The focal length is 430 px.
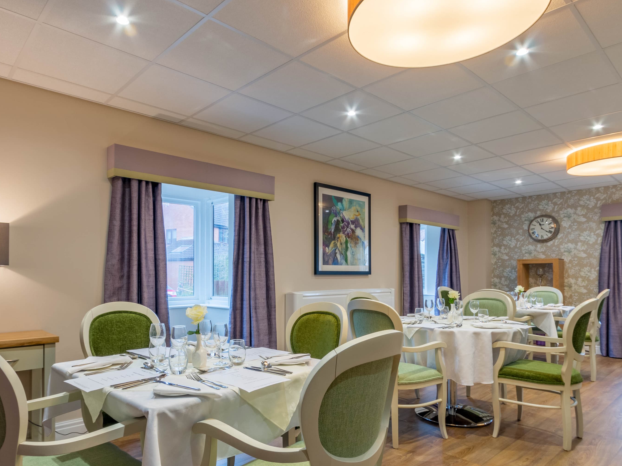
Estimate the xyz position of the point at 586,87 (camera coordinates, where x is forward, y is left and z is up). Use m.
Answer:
(3.46, -2.04, 1.07)

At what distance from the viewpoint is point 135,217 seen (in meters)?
3.55

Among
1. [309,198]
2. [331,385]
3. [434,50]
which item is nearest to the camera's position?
[331,385]

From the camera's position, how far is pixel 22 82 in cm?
306

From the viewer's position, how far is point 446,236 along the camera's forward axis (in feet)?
25.5

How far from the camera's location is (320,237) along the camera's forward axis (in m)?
5.39

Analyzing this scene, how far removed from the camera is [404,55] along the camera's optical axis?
2291 mm

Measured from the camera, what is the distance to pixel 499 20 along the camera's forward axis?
203 centimetres

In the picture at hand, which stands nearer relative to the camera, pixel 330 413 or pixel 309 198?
pixel 330 413

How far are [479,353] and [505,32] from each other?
2.33m

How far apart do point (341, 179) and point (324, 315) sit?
333 cm

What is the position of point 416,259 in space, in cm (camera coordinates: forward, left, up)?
(682, -160, -43)

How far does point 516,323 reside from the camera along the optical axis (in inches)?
157

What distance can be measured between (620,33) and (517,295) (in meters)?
5.46

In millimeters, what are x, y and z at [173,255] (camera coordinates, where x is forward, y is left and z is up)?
(5780, 1911, -312)

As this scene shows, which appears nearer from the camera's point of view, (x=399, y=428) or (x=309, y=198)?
(x=399, y=428)

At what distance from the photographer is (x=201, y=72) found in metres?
3.00

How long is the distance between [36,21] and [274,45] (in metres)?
1.35

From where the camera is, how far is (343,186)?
5.88 metres

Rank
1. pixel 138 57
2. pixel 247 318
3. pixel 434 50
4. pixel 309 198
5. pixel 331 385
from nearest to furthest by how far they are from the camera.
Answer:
pixel 331 385, pixel 434 50, pixel 138 57, pixel 247 318, pixel 309 198

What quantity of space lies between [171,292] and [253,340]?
181 cm

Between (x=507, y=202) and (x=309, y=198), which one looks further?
(x=507, y=202)

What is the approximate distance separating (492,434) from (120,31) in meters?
3.84
